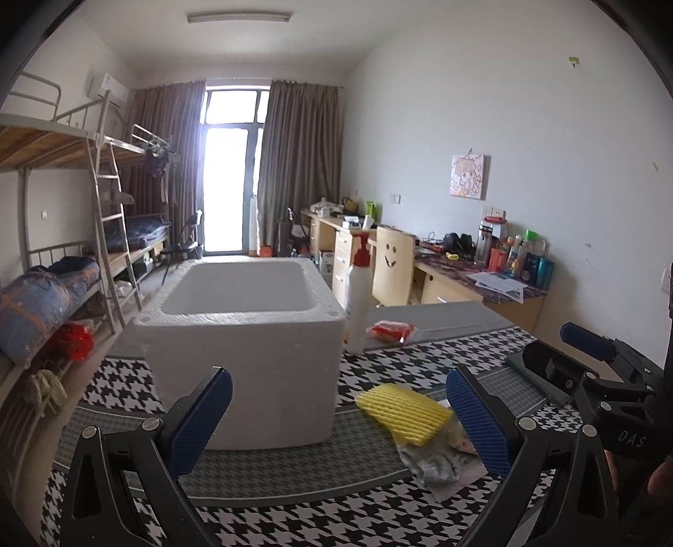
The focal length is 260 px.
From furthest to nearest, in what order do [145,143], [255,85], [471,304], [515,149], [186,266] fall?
[255,85]
[145,143]
[515,149]
[471,304]
[186,266]

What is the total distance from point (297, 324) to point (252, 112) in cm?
409.0

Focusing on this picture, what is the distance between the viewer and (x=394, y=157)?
7.270ft

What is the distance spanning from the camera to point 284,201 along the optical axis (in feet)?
11.53

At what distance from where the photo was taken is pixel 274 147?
3.19 m

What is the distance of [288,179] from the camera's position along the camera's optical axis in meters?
3.42

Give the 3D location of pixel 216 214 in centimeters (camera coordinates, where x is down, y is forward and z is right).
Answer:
(-115.4, 338.7, -179.0)

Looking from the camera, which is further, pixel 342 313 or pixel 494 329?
pixel 494 329

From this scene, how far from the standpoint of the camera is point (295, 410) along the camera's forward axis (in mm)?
220

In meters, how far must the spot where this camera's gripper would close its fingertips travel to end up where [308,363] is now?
0.08

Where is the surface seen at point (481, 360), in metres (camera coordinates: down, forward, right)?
(0.127, 0.426, 0.270)

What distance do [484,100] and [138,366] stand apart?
200.9cm

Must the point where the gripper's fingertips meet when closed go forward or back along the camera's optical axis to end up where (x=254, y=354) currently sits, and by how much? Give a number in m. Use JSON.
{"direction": "forward", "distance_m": 0.055}

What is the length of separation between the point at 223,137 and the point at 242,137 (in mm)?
287

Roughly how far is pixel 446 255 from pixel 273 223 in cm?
281.1

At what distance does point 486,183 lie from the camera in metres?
1.29

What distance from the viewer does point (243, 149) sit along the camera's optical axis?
10.420 feet

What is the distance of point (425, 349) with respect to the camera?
45.4 centimetres

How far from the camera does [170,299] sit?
8.06 inches

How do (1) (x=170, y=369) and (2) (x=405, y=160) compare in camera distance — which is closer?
(1) (x=170, y=369)

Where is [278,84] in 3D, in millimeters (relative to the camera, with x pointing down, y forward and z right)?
(-3040, 2794, -875)

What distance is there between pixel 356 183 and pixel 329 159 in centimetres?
79.3

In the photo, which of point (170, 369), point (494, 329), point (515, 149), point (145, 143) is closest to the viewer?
point (170, 369)

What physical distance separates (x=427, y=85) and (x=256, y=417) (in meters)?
2.45

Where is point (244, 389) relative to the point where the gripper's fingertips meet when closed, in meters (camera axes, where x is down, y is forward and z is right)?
(0.045, 0.064, -0.078)

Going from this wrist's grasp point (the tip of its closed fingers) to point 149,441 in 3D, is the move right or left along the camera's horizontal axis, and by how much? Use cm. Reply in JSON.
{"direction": "left", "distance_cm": 5.5}

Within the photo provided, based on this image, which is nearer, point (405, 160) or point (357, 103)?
point (405, 160)
